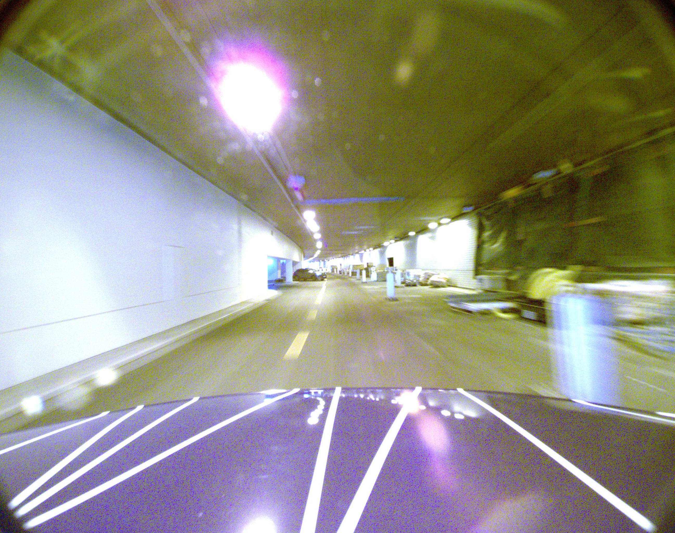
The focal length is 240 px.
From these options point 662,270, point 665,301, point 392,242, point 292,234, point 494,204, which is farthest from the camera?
point 392,242

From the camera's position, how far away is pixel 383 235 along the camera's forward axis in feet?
73.9

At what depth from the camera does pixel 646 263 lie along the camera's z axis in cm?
578

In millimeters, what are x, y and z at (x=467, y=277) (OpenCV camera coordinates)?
(7309, 475, 13484)

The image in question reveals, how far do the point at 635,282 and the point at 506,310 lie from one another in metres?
2.84

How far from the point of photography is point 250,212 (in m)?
11.5

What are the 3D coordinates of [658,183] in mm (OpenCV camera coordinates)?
(7427, -1977, 5505)

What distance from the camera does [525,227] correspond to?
9369 millimetres

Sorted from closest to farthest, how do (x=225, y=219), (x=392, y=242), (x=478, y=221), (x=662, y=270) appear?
(x=662, y=270)
(x=225, y=219)
(x=478, y=221)
(x=392, y=242)

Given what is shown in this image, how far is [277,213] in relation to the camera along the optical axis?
466 inches

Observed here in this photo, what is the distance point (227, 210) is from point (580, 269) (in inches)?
475

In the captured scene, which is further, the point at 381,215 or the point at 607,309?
the point at 381,215

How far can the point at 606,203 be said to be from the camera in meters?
6.56

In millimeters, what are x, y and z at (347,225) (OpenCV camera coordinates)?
(552, -2936, 15832)

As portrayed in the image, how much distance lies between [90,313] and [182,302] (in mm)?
2349

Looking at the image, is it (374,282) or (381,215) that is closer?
(381,215)

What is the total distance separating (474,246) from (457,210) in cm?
220

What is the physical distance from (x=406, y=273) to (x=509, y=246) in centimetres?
1197

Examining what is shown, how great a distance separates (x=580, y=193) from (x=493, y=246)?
13.8 feet

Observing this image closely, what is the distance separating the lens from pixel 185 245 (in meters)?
6.59

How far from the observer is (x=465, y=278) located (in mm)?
13680

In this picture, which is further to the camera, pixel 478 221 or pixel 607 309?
pixel 478 221

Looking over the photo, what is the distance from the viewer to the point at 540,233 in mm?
8651
